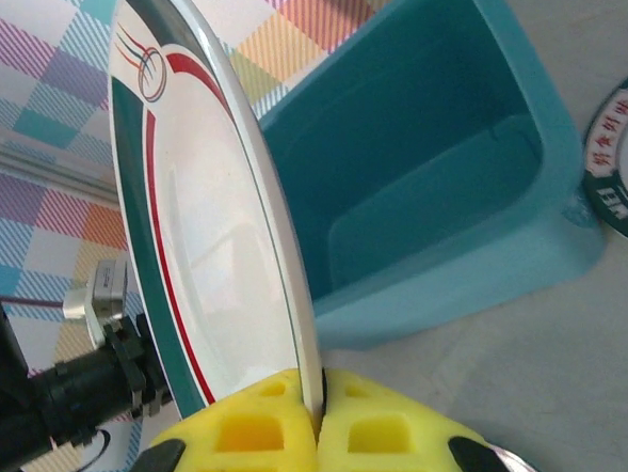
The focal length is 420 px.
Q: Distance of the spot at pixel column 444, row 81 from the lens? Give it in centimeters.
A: 37.8 cm
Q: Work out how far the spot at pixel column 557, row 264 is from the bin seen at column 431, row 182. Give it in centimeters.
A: 19.8 cm
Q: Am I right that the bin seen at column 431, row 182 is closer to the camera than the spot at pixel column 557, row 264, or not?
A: no
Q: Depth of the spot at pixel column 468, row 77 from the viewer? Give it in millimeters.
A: 375 mm
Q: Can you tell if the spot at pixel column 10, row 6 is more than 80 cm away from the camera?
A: no
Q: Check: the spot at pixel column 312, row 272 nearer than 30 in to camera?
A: yes
